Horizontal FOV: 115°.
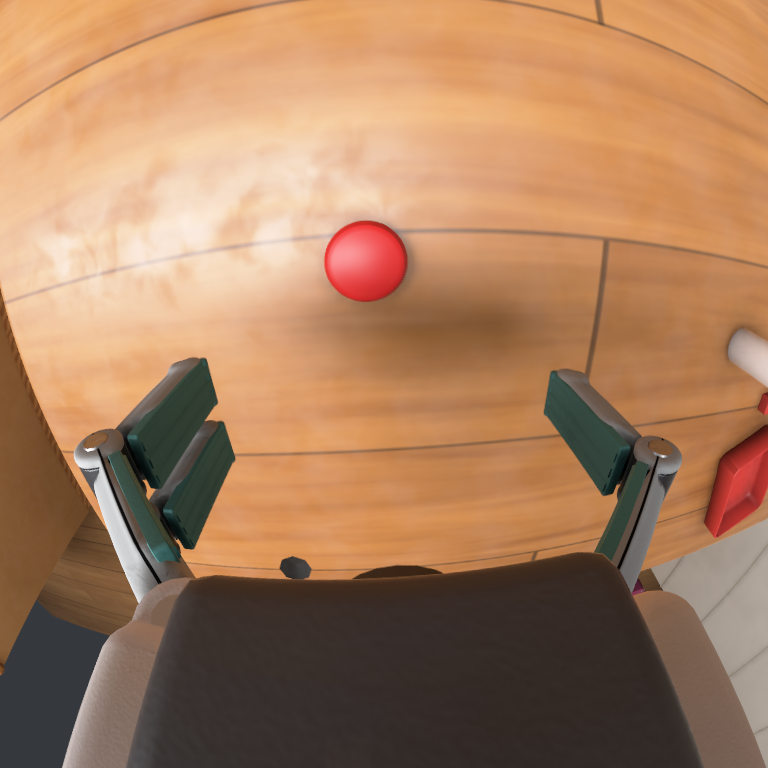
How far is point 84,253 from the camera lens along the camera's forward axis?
180 mm

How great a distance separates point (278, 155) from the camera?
6.55 inches

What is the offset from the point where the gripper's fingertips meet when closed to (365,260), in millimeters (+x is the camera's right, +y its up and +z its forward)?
(-9, 69, 53)

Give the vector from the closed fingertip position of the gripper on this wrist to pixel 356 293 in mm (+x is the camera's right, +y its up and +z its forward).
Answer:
(-14, 53, 61)

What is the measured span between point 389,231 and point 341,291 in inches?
1.58

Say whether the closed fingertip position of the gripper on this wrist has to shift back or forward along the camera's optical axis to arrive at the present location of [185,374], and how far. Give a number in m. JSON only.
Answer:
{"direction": "back", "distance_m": 0.023}

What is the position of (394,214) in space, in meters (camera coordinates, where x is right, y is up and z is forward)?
(0.005, 0.088, 0.184)

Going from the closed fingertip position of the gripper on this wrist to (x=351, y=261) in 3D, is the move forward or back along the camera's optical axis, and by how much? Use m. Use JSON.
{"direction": "forward", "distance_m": 0.053}

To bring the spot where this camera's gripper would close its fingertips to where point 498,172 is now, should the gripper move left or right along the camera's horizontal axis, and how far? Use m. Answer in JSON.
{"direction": "right", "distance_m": 0.060}

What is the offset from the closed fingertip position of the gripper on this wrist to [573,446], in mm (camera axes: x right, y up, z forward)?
(61, -14, -20)

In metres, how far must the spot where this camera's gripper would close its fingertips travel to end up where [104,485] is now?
0.092

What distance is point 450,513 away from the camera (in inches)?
11.31

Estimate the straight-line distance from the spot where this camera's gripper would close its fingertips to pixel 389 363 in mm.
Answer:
94

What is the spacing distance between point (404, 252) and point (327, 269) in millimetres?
41

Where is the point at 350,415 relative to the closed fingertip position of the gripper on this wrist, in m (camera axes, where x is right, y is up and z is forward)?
(-0.021, -0.014, 0.108)

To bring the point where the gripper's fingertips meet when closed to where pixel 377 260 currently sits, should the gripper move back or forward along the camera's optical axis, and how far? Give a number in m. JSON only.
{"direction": "forward", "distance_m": 0.054}

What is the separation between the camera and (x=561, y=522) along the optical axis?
30.3cm

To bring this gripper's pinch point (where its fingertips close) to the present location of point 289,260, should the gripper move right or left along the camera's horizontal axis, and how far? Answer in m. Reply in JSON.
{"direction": "left", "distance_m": 0.051}

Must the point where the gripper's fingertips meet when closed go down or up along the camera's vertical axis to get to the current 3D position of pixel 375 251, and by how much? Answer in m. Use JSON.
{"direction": "up", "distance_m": 0.073}

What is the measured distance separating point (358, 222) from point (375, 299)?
0.042 m
